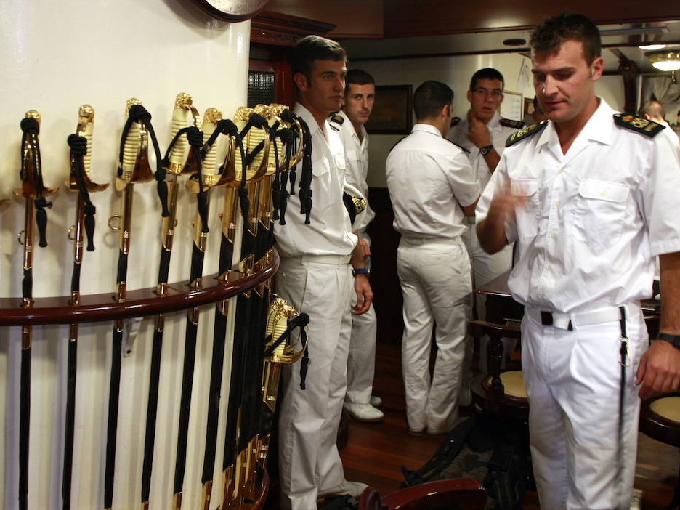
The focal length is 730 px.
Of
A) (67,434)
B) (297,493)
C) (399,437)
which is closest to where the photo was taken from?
(67,434)

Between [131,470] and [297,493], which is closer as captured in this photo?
[131,470]

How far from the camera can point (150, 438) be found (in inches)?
50.4

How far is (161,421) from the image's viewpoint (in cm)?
134

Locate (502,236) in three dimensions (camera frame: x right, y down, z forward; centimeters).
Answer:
(50, -6, 231)

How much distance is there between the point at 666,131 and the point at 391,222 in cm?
338

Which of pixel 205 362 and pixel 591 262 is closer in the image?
pixel 205 362

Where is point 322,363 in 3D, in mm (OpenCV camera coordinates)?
(-63, 389, 2610)

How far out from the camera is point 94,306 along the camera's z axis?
1135 mm

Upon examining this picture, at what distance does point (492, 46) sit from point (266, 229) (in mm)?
4225

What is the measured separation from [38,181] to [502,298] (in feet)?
8.48

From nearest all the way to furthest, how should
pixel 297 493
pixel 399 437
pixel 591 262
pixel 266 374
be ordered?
pixel 266 374, pixel 591 262, pixel 297 493, pixel 399 437

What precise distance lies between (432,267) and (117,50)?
105 inches

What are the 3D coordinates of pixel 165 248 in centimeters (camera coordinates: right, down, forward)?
(-30, -1, 123)

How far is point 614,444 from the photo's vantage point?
204 cm

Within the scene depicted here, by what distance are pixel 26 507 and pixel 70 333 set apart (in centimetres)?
32

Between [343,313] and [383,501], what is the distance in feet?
4.97

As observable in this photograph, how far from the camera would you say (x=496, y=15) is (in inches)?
173

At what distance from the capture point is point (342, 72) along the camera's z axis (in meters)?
2.64

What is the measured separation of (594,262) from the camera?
2.05m

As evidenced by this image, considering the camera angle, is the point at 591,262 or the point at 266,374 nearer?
the point at 266,374

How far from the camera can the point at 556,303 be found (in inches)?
82.1

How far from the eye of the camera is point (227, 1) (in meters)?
1.29
